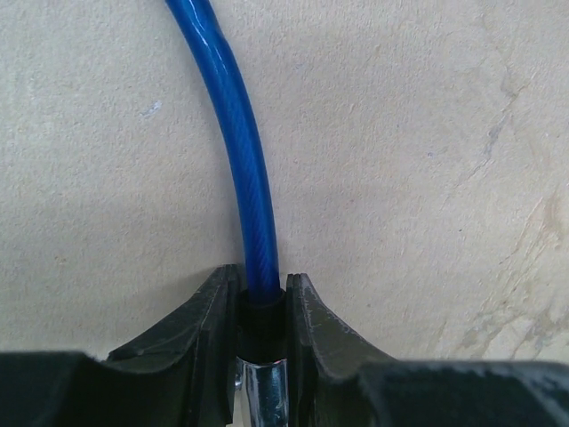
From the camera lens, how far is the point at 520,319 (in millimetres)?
219

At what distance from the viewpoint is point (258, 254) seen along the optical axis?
0.438 ft

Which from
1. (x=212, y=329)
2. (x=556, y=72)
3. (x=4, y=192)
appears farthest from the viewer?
(x=556, y=72)

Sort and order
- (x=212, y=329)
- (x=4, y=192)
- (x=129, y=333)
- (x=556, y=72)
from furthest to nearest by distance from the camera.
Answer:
(x=556, y=72) → (x=129, y=333) → (x=4, y=192) → (x=212, y=329)

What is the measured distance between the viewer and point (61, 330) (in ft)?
0.450

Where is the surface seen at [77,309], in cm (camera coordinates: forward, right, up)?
(13.7, -7.5, -3.5)

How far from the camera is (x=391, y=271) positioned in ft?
0.587

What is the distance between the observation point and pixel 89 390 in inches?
1.22

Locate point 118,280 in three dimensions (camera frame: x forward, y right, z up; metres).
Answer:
(0.139, -0.061, -0.025)

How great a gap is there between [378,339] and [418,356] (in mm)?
30

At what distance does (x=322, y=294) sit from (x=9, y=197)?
0.123 meters

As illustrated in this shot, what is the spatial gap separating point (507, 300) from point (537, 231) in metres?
0.041

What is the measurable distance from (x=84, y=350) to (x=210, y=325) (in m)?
0.078

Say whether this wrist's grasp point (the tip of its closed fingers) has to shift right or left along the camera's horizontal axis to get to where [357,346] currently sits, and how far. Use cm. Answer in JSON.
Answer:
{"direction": "right", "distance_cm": 2.3}

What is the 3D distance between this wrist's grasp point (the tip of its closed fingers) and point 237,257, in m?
0.014

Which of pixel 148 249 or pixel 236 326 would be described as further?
pixel 148 249

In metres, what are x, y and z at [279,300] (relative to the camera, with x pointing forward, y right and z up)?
(0.107, -0.001, -0.024)

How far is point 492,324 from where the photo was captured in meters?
0.212

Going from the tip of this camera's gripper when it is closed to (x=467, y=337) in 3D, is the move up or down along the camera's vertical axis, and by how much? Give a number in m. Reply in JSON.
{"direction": "down", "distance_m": 0.042}

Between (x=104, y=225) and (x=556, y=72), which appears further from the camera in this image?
(x=556, y=72)

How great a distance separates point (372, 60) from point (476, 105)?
5.7 centimetres

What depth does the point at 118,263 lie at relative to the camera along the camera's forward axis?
13.8 centimetres

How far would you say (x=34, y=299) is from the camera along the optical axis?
0.131 meters

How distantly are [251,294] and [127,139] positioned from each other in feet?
0.219

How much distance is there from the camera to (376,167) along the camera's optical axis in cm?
16.2

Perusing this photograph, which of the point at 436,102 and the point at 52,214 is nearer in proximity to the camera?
the point at 52,214

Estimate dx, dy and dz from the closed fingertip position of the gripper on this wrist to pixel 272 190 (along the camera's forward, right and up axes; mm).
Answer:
(1, 3, 34)
